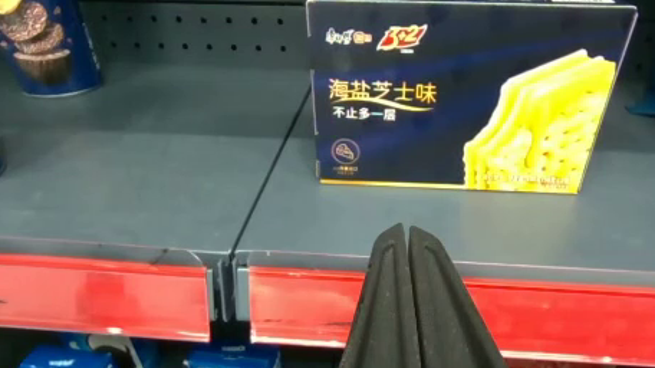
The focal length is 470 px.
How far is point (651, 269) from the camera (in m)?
0.24
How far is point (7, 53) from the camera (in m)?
0.39
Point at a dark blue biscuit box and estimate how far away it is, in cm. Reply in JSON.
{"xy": [470, 95], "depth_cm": 26.0}
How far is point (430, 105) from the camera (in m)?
0.27
